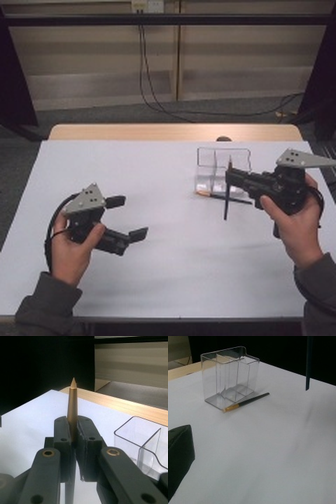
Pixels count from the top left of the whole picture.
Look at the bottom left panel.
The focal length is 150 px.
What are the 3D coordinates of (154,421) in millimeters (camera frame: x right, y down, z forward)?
(188, 3, 450)

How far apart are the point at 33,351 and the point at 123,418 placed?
0.869 metres

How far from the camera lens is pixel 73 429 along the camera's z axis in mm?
104

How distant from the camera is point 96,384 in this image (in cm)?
216.4

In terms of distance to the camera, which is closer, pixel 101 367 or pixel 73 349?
pixel 73 349

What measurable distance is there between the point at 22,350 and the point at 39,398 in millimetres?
543

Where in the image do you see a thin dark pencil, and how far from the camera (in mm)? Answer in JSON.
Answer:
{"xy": [72, 402], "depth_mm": 101}

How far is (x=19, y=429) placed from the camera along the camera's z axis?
0.447m

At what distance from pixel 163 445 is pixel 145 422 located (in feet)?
0.147

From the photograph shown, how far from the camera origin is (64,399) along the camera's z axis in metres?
0.576

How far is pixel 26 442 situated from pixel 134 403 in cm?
36.6

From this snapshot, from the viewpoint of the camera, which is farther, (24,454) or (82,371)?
(82,371)

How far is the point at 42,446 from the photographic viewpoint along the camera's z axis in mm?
379

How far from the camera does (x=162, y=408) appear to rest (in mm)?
1648

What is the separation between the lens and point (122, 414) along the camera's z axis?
45.7 cm

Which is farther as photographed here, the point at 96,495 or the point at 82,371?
the point at 82,371

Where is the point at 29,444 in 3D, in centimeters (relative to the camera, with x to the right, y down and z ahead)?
(-14.5, 6.5, 38.9)

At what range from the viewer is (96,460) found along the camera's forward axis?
3.25 inches
